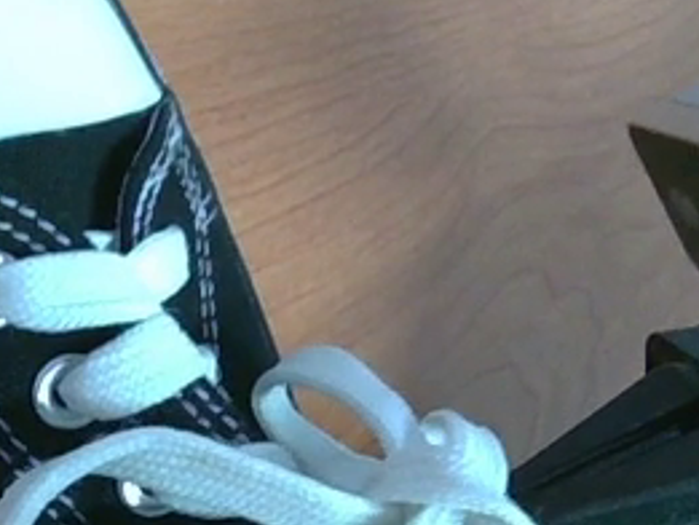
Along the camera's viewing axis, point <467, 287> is 11.8 inches out.
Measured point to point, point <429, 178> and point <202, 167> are 5.2 inches apart.
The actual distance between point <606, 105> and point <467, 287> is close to 6.0 inches.
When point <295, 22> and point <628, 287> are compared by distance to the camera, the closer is point <295, 22>.
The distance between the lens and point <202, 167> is 6.9 inches.
